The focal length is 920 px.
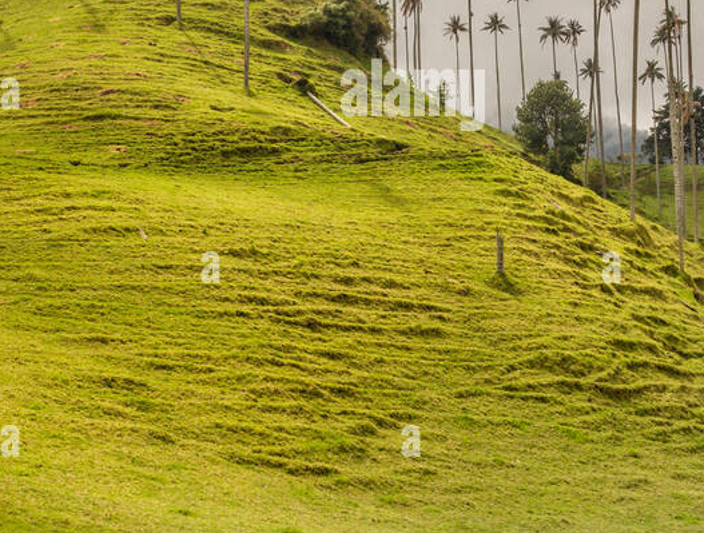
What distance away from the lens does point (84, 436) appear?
109 ft

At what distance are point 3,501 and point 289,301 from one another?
74.2 ft

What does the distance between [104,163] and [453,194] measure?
2328 centimetres

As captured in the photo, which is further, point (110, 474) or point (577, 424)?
point (577, 424)

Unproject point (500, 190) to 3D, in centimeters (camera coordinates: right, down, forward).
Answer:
(1047, -539, 6401)

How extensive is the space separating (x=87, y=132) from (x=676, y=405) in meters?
43.2

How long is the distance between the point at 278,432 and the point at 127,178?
26.7 meters

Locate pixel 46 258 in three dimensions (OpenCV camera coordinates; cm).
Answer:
(-1514, -54, 4729)

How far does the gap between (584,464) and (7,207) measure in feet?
110

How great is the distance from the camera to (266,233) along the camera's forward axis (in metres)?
52.8

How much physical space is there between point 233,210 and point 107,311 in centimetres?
1333

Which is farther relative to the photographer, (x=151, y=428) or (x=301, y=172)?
(x=301, y=172)

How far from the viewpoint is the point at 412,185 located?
2527 inches

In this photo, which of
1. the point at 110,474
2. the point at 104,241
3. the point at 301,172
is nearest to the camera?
the point at 110,474

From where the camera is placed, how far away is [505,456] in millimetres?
38845

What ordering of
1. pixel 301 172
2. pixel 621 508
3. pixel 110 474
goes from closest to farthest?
pixel 110 474 < pixel 621 508 < pixel 301 172

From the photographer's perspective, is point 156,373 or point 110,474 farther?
point 156,373

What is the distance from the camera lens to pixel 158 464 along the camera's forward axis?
32.9m

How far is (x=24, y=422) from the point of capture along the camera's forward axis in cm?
3293

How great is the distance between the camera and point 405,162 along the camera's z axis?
6757 cm

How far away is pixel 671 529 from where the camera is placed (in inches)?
1371

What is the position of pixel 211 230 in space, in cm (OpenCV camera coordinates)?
(-773, -212, 5206)

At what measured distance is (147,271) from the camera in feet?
155
